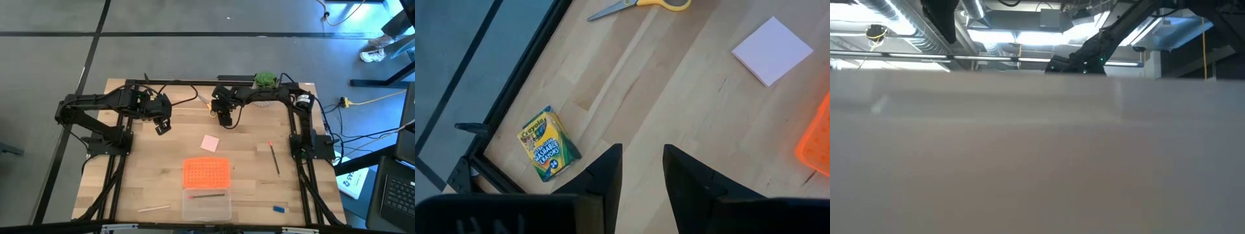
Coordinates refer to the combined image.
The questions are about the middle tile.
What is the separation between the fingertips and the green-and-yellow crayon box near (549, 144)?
27.9 cm
